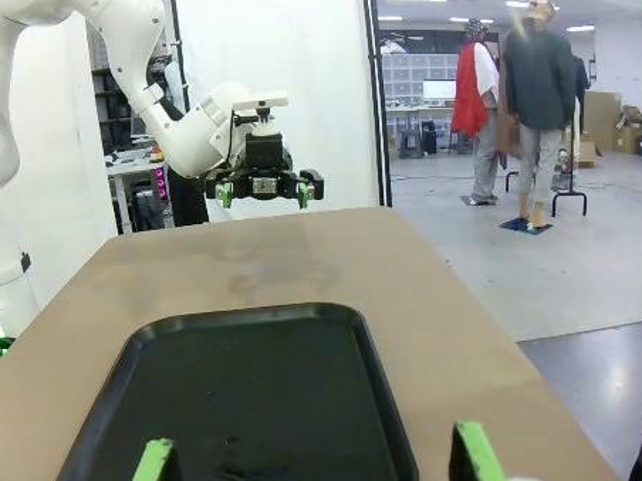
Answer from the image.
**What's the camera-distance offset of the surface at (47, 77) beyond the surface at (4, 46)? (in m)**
0.91

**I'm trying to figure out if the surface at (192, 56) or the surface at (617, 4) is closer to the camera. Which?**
surface at (192, 56)

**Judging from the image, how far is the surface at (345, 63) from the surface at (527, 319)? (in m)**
1.56

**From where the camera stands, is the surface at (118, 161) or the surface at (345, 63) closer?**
surface at (345, 63)

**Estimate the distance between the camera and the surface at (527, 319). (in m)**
2.47

